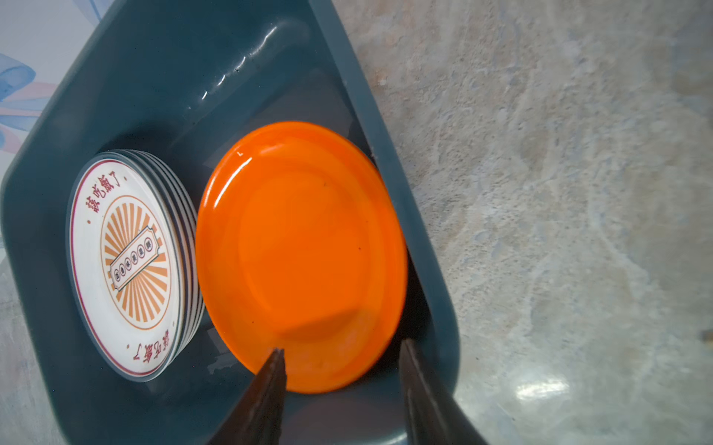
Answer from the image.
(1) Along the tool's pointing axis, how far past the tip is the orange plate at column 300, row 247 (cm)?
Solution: 7.1 cm
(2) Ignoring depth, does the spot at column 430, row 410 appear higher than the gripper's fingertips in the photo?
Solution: no
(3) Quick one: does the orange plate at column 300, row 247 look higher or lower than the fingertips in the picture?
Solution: higher
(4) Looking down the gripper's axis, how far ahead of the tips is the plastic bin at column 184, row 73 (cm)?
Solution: 15.0 cm
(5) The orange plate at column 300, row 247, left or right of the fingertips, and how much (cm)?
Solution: left by 2.6 cm
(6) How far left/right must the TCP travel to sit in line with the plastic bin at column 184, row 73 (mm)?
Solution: left by 119 mm
